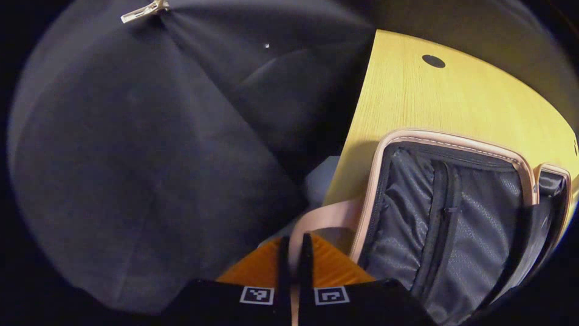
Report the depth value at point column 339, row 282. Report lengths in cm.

8.0 cm

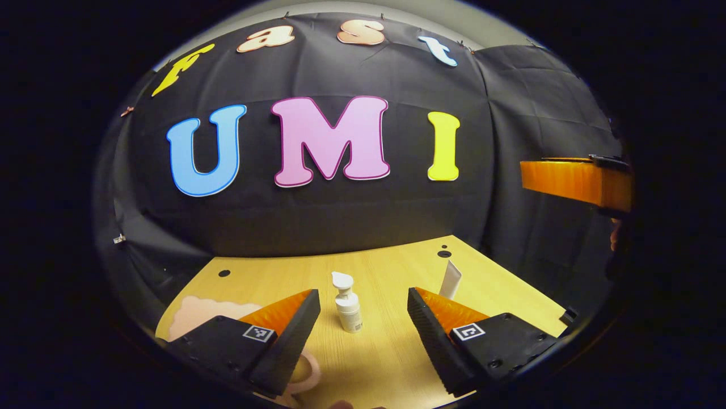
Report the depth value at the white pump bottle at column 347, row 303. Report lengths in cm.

28.8 cm

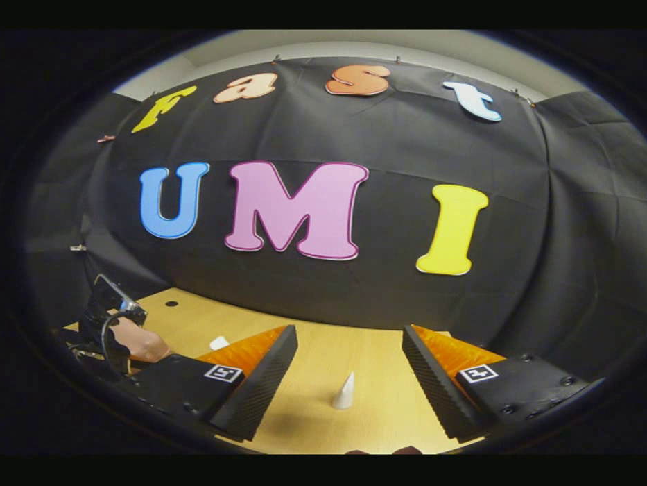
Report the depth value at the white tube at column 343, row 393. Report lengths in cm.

26.0 cm

